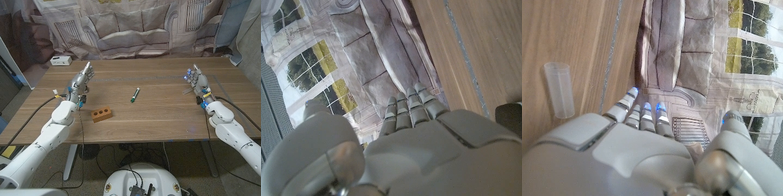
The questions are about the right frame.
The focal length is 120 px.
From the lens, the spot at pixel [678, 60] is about 59.0 centimetres away.
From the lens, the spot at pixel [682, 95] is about 59.5 centimetres away.
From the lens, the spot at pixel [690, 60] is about 57.8 centimetres away.
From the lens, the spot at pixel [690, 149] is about 52.7 centimetres away.
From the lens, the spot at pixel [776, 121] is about 56.5 centimetres away.
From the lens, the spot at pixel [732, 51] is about 54.1 centimetres away.
